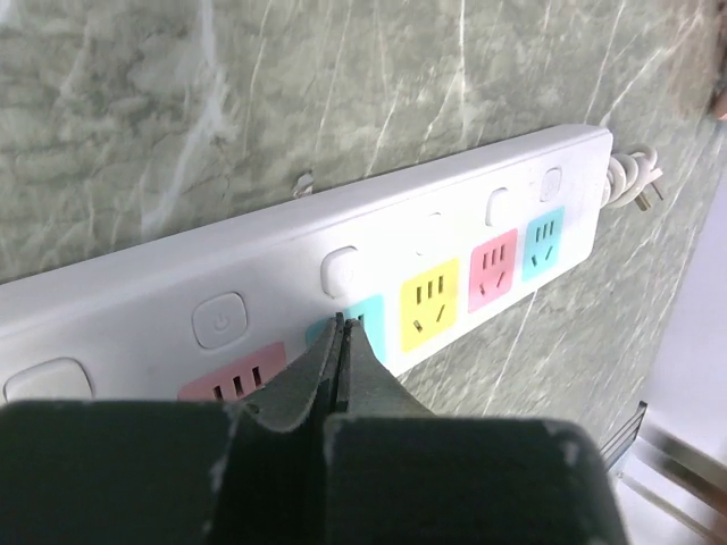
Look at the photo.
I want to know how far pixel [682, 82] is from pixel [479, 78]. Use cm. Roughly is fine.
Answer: 26 centimeters
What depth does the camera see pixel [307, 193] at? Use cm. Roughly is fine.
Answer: The depth is 16 centimeters.
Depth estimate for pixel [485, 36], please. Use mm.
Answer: The depth is 194 millimeters.
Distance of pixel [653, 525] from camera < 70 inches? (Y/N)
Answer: Y
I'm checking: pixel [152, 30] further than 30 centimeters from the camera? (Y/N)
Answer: N
